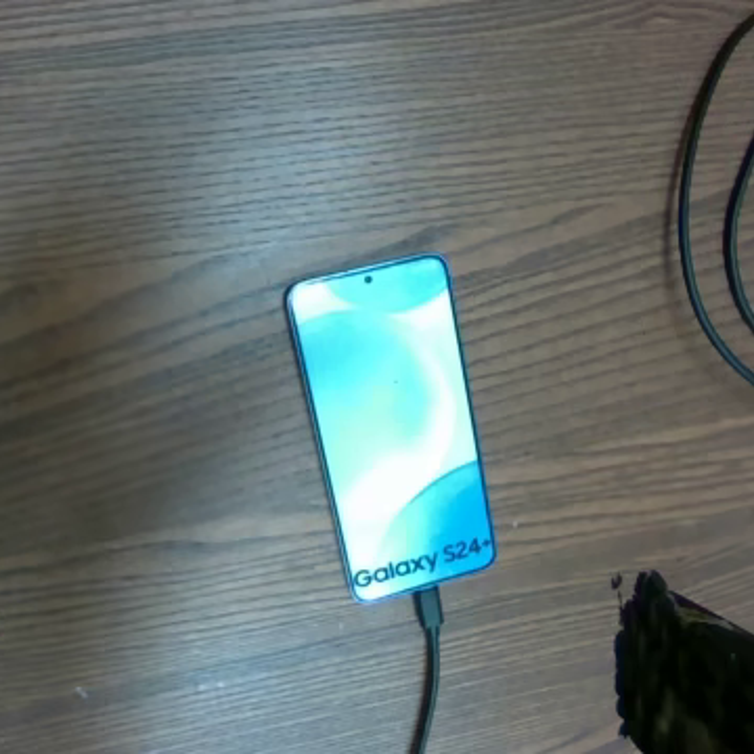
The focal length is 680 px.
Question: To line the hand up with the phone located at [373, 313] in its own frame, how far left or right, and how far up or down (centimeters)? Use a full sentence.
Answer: In the gripper frame, pointing the fingers straight at the phone located at [373, 313] calls for a shift of 3.0 centimeters to the right and 3.6 centimeters down.

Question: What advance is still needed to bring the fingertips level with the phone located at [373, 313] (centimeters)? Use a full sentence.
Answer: The forward offset of the phone located at [373, 313] from the gripper's fingertips along the gripper's axis is 21.7 centimeters.

